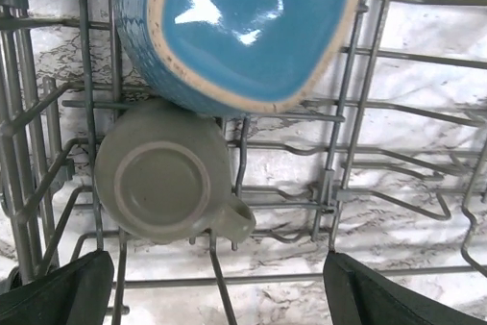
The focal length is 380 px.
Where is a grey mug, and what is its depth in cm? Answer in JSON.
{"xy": [161, 165], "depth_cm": 15.5}
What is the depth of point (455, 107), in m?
0.24
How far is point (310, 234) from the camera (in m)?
0.27
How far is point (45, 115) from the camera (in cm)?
19.4
